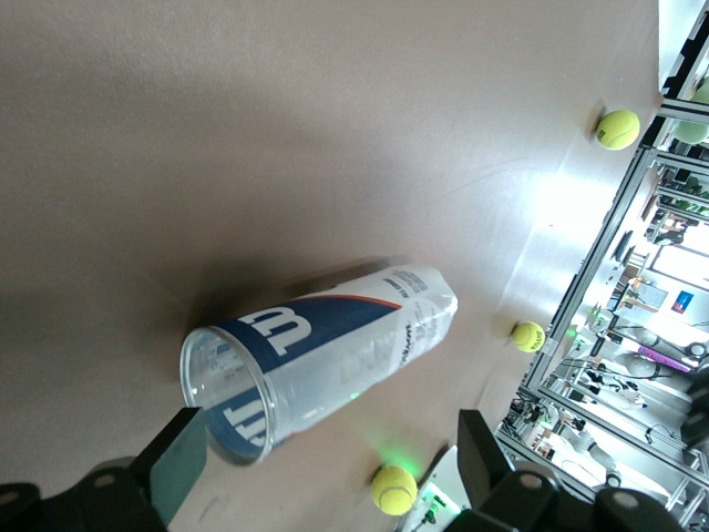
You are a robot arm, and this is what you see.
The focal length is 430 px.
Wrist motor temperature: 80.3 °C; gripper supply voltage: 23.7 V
fingertips to the can at 334,353, forward component along the approach axis only (mm)? Digits only. 74
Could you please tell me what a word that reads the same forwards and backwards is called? A palindrome.
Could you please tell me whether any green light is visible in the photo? Yes, there is.
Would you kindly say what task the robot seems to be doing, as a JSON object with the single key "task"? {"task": "handling tennis balls and a clear plastic container"}
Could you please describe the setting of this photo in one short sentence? It appears to be an indoor lab or workshop, with a smooth, plain work surface in front of the gripper.
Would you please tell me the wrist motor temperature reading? The wrist motor temperature is 80.3 °C.
